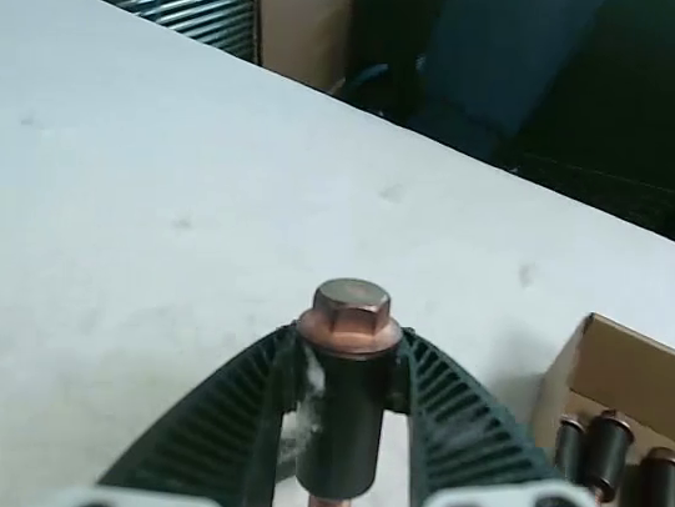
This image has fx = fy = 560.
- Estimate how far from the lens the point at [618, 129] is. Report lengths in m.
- The depth of the point at [618, 129] is 0.575 m.
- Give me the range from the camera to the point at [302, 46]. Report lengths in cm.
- The range from the camera to the point at [302, 46] is 139.7 cm.
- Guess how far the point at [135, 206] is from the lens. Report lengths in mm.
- The z-distance from the camera to the point at [135, 206] is 350 mm.
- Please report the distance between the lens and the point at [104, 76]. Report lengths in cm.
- The point at [104, 76] appears at a camera distance of 46.5 cm.
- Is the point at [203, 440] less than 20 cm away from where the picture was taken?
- yes
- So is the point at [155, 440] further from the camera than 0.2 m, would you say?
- no
